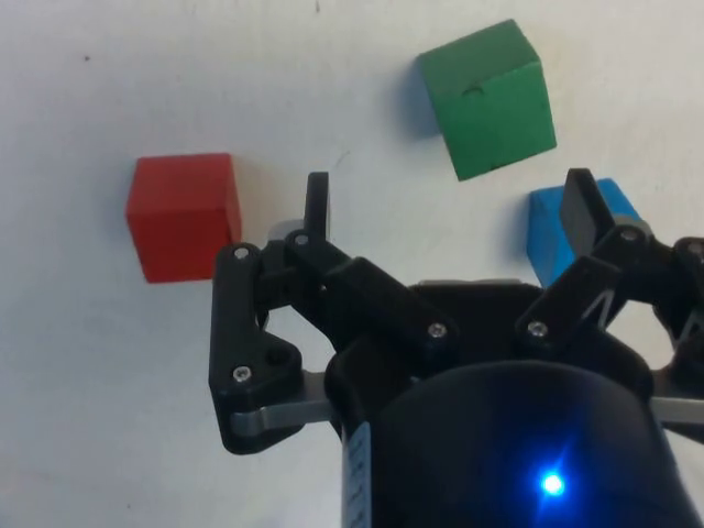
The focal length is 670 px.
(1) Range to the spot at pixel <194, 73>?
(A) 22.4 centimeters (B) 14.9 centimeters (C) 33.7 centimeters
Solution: (C)
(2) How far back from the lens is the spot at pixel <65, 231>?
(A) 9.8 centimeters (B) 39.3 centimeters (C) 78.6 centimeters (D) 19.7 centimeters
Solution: (B)
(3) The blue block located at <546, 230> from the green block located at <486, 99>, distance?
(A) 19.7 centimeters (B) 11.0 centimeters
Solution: (B)
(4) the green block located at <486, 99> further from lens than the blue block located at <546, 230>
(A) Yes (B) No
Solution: (B)
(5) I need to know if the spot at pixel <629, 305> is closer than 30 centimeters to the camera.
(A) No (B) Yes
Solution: (A)
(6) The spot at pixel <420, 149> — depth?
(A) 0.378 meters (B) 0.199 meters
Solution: (A)
